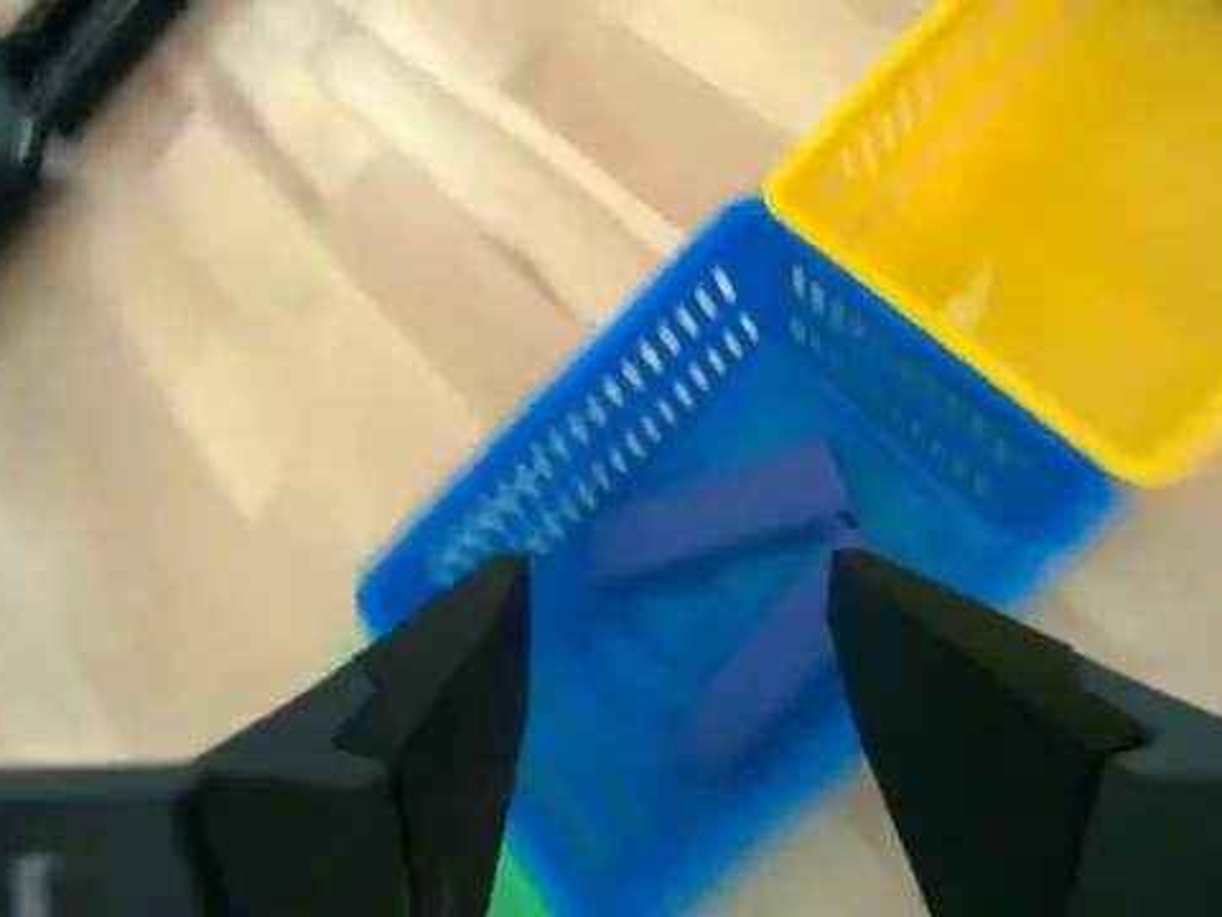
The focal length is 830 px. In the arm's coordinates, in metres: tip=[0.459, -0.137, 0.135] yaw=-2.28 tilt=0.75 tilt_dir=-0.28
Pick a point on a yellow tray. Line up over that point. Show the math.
Yellow tray: at (1159, 230)
Spot straight below the gripper: (803, 654)
Gap right in the image ≈ 0.104 m
Gap up in the image ≈ 0.112 m
Image right, in the arm's axes = (cos(yaw), sin(yaw)) = (cos(-2.28), sin(-2.28)) = (-0.651, -0.759)
Image up, in the arm's axes = (-sin(yaw), cos(yaw)) = (0.759, -0.651)
Move = gap right × image right + gap up × image up = 0.104 × (-0.651, -0.759) + 0.112 × (0.759, -0.651) = (0.017, -0.152) m
Target = tip + move = (0.459, -0.137) + (0.017, -0.152) = (0.476, -0.289) m
Distance to move = √(0.017² + (-0.152)²) = 0.153 m
Lined up before moving (within 0.02 m)? 0.153 ≥ 0.02, so no
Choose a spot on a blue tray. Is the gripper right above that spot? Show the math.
Blue tray: at (622, 406)
Spot straight below the gripper: (803, 654)
Gap right in the image ≈ -0.044 m
Gap up in the image ≈ 0.069 m
Image right, in the arm's axes = (cos(yaw), sin(yaw)) = (cos(-2.28), sin(-2.28)) = (-0.651, -0.759)
Image up, in the arm's axes = (-sin(yaw), cos(yaw)) = (0.759, -0.651)
Move = gap right × image right + gap up × image up = -0.044 × (-0.651, -0.759) + 0.069 × (0.759, -0.651) = (0.081, -0.012) m
Target = tip + move = (0.459, -0.137) + (0.081, -0.012) = (0.540, -0.149) m
Distance to move = √(0.081² + (-0.012)²) = 0.082 m
Lined up (within 0.02 m)? 0.082 ≥ 0.02, so no
